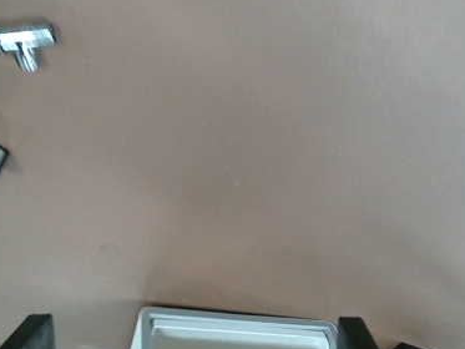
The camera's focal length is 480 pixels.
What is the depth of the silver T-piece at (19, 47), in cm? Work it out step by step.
True size ≈ 4.0 cm
Opposite edges: (18, 23), (21, 69)
Apparent size = sqrt((21 - 18)^2 + (69 - 23)^2) = 46 px
Depth = focal length * true size / apparent size = 480 * 4.0 / 46 = 41.7 cm
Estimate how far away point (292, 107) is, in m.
0.500
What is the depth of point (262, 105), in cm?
49.5
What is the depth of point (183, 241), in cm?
58.5
